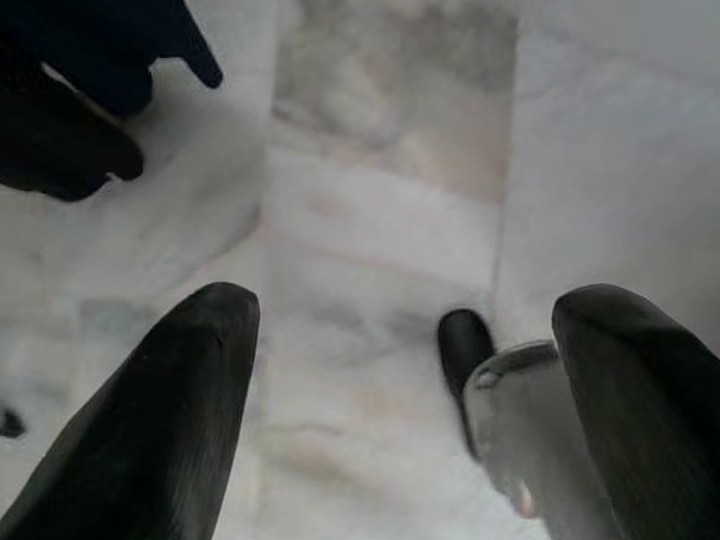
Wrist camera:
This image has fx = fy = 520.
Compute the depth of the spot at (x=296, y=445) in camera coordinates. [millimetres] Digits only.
647
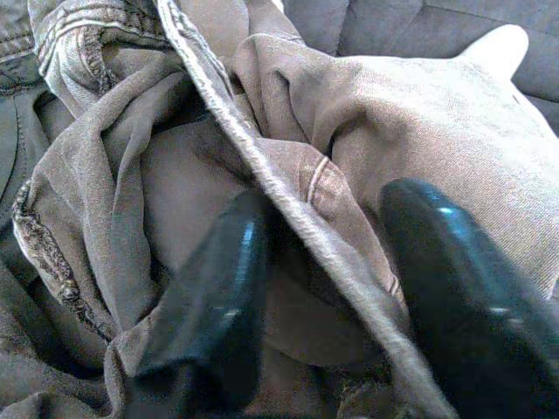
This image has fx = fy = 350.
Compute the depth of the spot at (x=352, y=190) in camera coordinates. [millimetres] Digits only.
113
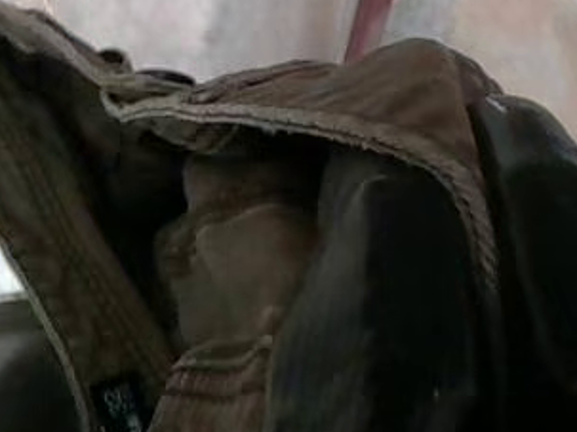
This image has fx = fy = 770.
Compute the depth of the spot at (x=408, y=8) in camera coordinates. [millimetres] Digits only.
633
